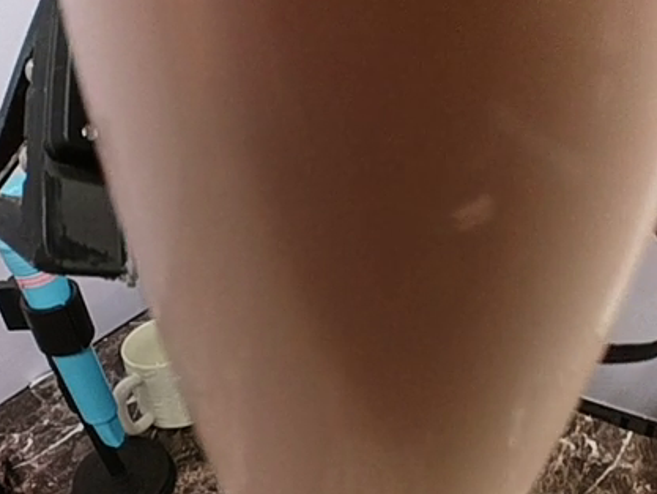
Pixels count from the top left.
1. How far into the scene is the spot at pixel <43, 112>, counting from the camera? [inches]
3.6
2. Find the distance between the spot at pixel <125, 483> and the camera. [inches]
18.0
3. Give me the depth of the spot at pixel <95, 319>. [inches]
28.3
